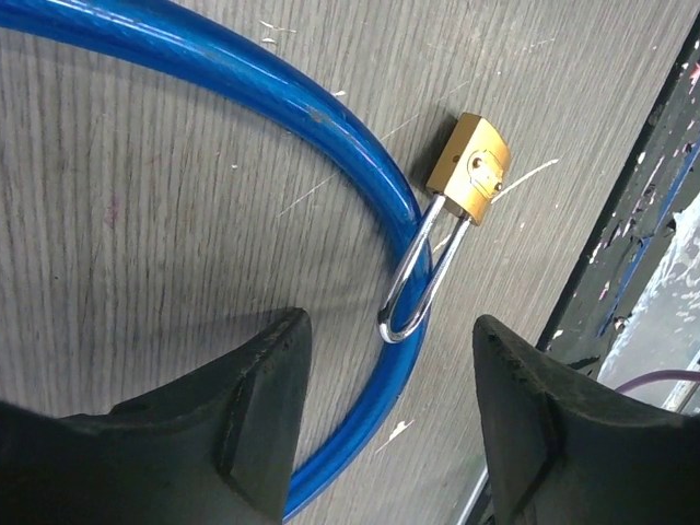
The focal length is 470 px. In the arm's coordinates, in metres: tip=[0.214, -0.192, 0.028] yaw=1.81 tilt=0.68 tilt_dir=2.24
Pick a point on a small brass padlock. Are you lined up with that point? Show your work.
Small brass padlock: pixel (465, 181)
Spot straight below the gripper: (384, 319)
Error right in the image ≈ 0.029 m
Error up in the image ≈ 0.040 m
Image right, in the arm's axes = (cos(yaw), sin(yaw)) = (cos(1.81), sin(1.81)) = (-0.237, 0.972)
Image up, in the arm's axes = (-sin(yaw), cos(yaw)) = (-0.972, -0.237)
Move = error right × image right + error up × image up = 0.029 × (-0.237, 0.972) + 0.040 × (-0.972, -0.237) = (-0.046, 0.019) m
New position = tip + move = (0.214, -0.192) + (-0.046, 0.019) = (0.168, -0.173) m
Length of the move = √((-0.046)² + 0.019²) = 0.050 m
Lined up (within 0.02 m)? 0.050 ≥ 0.02, so no
